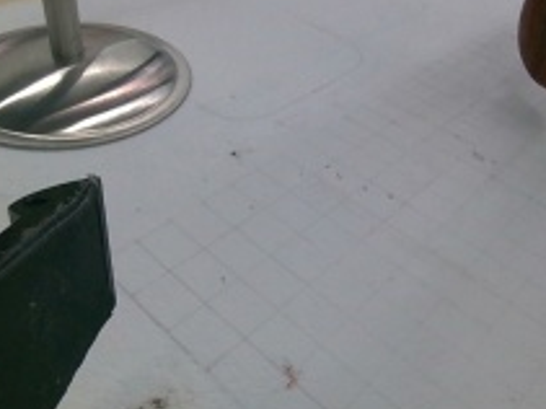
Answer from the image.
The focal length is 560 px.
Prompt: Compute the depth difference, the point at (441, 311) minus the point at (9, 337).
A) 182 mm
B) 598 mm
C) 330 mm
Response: A)

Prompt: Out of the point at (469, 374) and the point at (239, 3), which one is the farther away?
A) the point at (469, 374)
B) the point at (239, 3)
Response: B)

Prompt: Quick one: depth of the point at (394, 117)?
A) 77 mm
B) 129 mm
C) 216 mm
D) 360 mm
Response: D)

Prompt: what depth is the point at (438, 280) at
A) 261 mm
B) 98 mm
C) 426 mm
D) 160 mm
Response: A)

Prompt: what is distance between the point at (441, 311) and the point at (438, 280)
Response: 18 mm.

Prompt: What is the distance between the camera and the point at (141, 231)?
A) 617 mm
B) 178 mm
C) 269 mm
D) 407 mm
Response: C)

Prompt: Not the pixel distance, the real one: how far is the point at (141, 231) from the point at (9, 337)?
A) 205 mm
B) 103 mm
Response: A)

